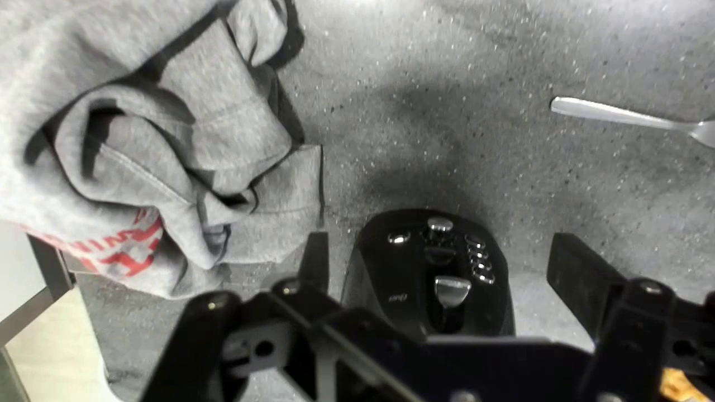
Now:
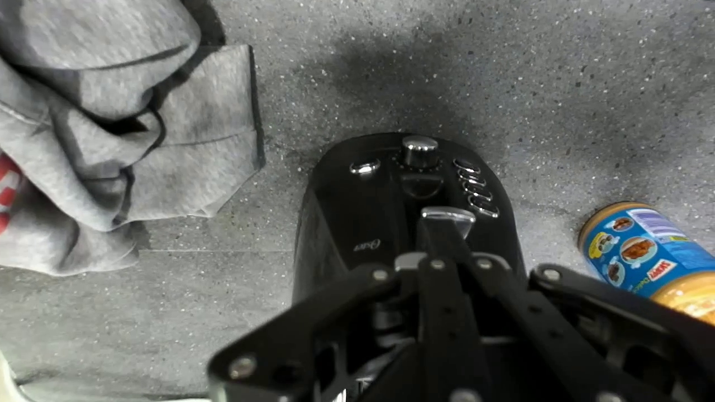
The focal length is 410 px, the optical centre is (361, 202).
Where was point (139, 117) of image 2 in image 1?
[243, 192]
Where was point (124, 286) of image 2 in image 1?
hidden
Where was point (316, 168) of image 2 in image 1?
[361, 231]
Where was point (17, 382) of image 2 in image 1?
[108, 380]
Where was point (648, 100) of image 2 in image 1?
[624, 196]
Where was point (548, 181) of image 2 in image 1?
[545, 252]
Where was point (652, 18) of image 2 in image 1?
[621, 139]
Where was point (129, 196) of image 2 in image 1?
[226, 245]
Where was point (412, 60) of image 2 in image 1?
[438, 159]
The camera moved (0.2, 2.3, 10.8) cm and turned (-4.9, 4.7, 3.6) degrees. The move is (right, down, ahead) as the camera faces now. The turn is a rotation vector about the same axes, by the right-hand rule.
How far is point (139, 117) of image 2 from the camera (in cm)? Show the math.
Match in image 1: (243, 192)
Lens distortion: small
With the camera's turn undone = (243, 192) rotated by (4.9, -4.7, -3.6) degrees = (203, 165)
Parallax in x = 203 − 139 = 64 px
Pixels from centre = 203 − 361 = -158 px
Depth = (focal length × move right − pixels from centre × move ahead) / parallax = (410 × 0.2 − (-158) × 10.8) / 64 = (82 − (-1706.4)) / 64 = 1788.4 / 64 = 27.9 cm
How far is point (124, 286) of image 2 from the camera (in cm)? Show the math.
Match in image 1: hidden, so can't triangulate
Depth by eye ≈ 41.6 cm
